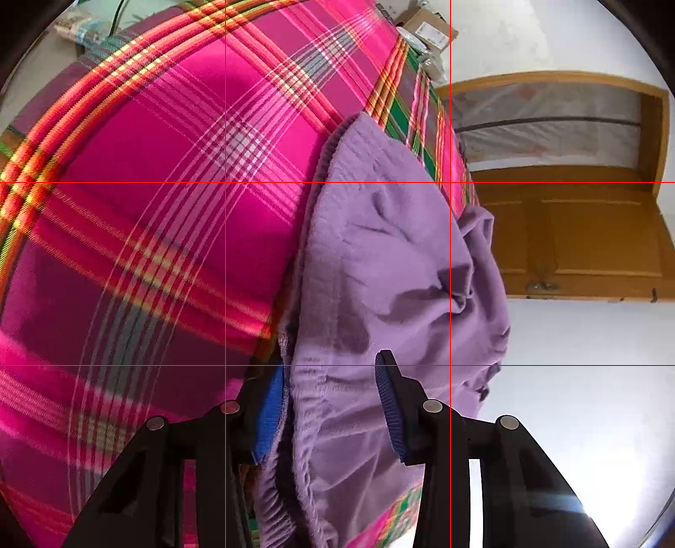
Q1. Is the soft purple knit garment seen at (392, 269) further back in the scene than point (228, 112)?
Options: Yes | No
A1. Yes

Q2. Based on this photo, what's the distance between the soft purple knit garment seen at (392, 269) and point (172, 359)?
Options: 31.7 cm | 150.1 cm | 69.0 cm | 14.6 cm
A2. 14.6 cm

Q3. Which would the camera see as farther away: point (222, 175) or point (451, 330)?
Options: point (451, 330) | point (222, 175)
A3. point (451, 330)

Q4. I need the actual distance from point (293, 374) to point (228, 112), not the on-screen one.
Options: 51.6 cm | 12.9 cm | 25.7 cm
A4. 12.9 cm

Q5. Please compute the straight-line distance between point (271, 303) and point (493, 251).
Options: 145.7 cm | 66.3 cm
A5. 145.7 cm

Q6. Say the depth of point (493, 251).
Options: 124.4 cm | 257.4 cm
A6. 124.4 cm

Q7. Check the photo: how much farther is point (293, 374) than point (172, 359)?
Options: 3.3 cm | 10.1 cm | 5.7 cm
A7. 3.3 cm

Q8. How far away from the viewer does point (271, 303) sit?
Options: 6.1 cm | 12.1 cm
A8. 12.1 cm

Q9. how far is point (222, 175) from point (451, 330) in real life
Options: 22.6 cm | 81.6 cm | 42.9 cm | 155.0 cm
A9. 22.6 cm

